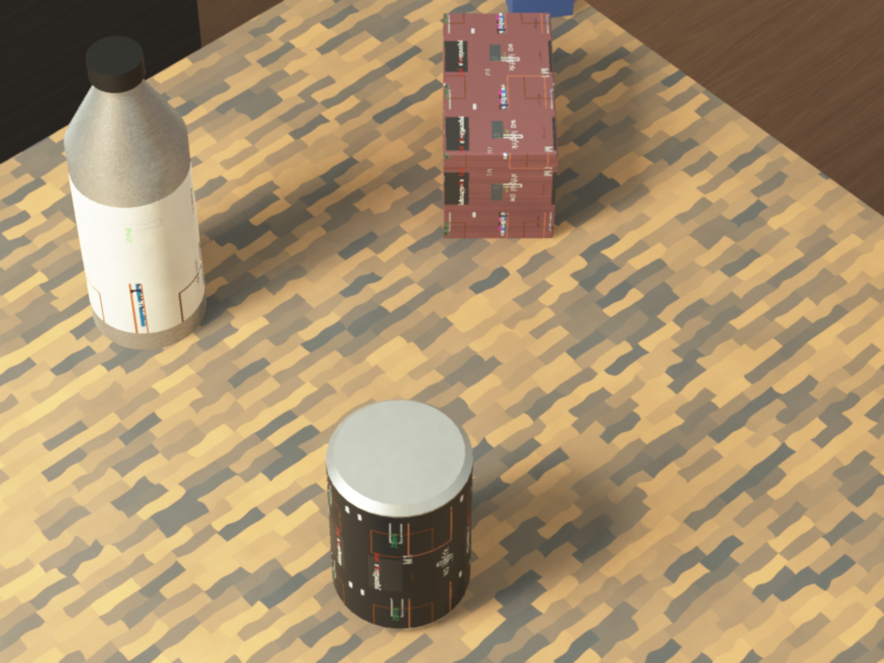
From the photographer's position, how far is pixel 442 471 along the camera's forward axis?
1.159m

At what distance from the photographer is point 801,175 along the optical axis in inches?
56.91

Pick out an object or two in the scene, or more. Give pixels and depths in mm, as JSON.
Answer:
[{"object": "can", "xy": [400, 513], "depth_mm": 1146}, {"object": "bottle", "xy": [135, 204], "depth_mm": 1259}]

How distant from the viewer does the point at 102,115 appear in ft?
4.045

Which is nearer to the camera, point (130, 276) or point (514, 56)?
point (130, 276)

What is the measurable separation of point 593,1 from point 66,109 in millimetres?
706

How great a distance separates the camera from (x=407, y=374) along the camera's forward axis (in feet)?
4.401

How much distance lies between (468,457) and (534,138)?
0.267 metres

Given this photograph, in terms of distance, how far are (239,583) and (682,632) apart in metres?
0.237

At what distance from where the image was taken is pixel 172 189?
1.267 meters

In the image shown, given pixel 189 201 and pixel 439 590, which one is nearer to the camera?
pixel 439 590

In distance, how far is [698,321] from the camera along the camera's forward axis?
1368 mm

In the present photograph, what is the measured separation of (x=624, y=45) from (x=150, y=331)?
387mm

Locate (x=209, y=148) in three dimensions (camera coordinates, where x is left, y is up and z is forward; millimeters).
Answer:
(146, 114, 1458)

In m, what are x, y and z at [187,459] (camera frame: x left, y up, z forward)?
(0.142, -0.072, 1.301)

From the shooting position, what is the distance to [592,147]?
146.1 centimetres

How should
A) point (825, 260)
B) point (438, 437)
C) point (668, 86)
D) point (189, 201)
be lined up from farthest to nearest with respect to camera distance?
1. point (668, 86)
2. point (825, 260)
3. point (189, 201)
4. point (438, 437)

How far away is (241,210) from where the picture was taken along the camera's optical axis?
4.674 ft
